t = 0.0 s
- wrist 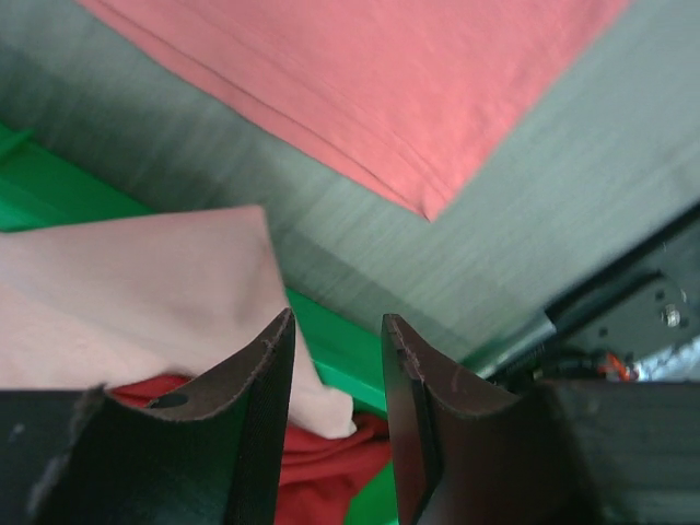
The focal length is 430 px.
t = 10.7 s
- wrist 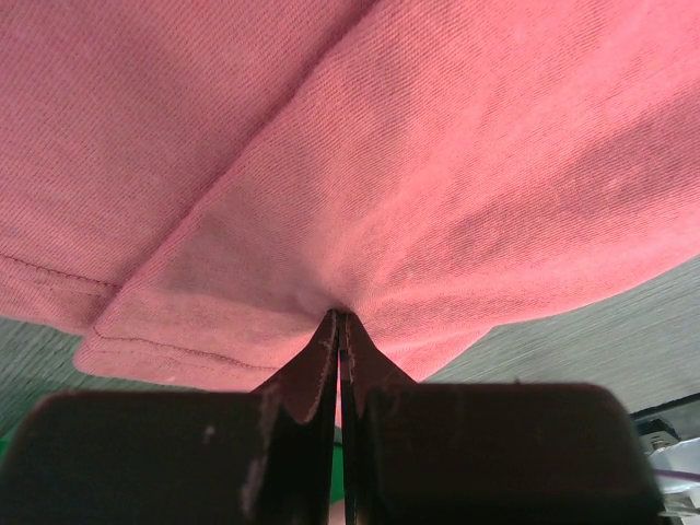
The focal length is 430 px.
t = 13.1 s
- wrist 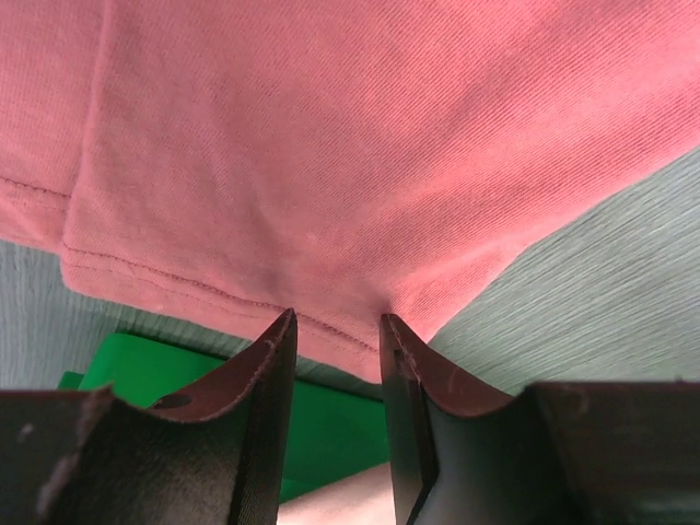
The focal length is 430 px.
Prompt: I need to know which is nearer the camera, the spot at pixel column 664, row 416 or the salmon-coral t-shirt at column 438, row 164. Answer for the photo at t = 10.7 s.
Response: the salmon-coral t-shirt at column 438, row 164

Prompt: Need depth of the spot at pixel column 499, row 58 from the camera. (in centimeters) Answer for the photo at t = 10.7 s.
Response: 8.1 centimeters

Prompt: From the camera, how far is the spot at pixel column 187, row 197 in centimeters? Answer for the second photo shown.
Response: 10.2 centimeters

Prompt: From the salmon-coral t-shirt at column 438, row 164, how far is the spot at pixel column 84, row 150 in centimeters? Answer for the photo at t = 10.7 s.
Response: 7.7 centimeters

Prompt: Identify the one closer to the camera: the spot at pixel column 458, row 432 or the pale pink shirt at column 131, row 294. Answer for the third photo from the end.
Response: the spot at pixel column 458, row 432

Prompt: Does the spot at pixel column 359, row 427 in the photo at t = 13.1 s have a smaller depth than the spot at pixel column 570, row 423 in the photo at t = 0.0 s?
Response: nope

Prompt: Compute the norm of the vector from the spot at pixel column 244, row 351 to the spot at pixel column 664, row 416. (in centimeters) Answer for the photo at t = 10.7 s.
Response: 32.5 centimeters

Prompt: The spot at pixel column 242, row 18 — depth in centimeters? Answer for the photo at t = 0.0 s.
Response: 16.4 centimeters

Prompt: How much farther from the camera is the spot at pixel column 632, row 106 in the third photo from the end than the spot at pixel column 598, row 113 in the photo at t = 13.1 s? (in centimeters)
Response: 11.0 centimeters

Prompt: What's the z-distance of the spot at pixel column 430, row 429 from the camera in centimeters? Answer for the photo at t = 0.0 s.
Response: 6.6 centimeters

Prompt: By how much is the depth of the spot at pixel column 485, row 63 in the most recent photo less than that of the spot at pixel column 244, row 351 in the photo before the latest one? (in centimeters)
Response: 7.3 centimeters

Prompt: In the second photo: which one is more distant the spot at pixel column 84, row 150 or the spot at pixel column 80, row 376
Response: the spot at pixel column 80, row 376

